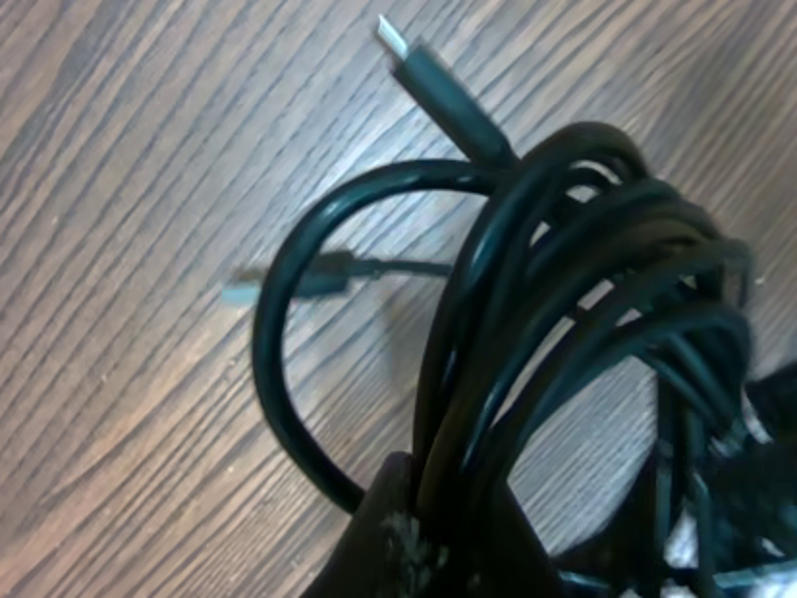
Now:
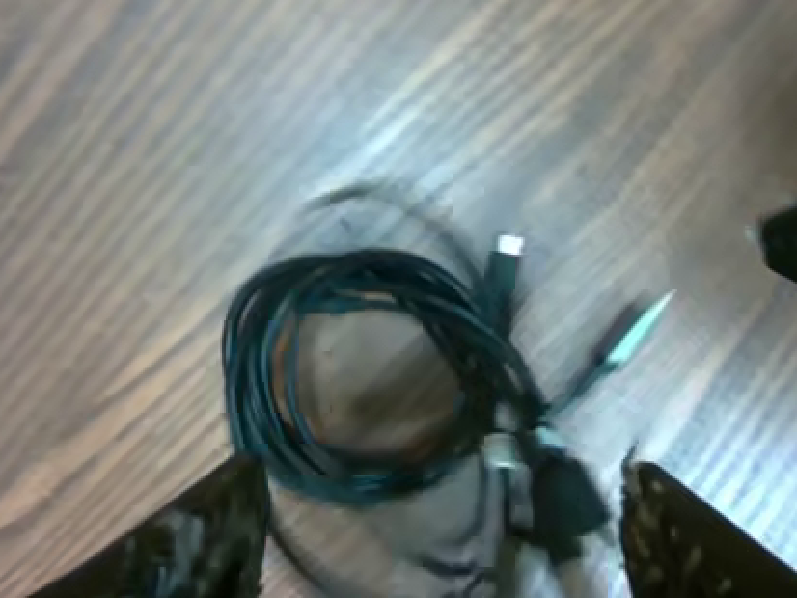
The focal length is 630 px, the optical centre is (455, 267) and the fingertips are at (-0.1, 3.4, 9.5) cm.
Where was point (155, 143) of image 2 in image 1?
[104, 213]
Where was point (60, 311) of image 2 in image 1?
[12, 397]
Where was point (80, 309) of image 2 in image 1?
[32, 395]
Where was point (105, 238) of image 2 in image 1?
[55, 317]
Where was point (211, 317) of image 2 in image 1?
[170, 399]
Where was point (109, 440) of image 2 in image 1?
[68, 531]
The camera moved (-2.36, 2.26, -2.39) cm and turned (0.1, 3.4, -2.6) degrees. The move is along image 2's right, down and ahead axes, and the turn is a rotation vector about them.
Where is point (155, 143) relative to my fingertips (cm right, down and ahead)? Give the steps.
Match in image 1: (104, 213)
Lens distortion: small
With the camera's turn undone = (104, 213) rotated by (-0.1, -3.4, 2.6) degrees = (56, 195)
Disparity in x = 56 - 155 = -99 px
Pixels from centre = 56 - 455 = -399 px
Depth = (focal length · move right - pixels from centre · move ahead) / disparity = (630 · (-2.36) - (-399) · (-2.39)) / (-99) = (-1486.8 - 953.61) / (-99) = -2440.41 / (-99) = 24.7 cm
Right of the camera = (x - centre x) · depth / focal length = (155 - 455) · 24.7 / 630 = -11.8 cm
Down from the camera = (y - centre y) · depth / focal length = (143 - 267) · 24.7 / 630 = -4.9 cm
From the fingertips = (right, down, depth) - fingertips = (-11.8, -4.9, 24.7) - (-0.1, 3.4, 9.5) = (-11.7, -8.3, 15.2) cm
Between the fingers? no
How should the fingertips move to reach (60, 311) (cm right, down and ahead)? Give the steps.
Match in image 1: (12, 397)
Lens distortion: small
With the camera's turn undone = (12, 397) rotated by (-0.1, -3.4, 2.6) degrees = (-52, 382)
Disparity in x = -52 - 60 = -112 px
Pixels from centre = -52 - 455 = -507 px
Depth = (focal length · move right - pixels from centre · move ahead) / disparity = (630 · (-2.36) - (-507) · (-2.39)) / (-112) = (-1486.8 - 1211.73) / (-112) = -2698.53 / (-112) = 24.1 cm
Right of the camera ≈ -15.3 cm
Down from the camera ≈ 1.7 cm
From the fingertips = (right, down, depth) - fingertips = (-15.3, 1.7, 24.1) - (-0.1, 3.4, 9.5) = (-15.2, -1.7, 14.6) cm
Between the fingers? no
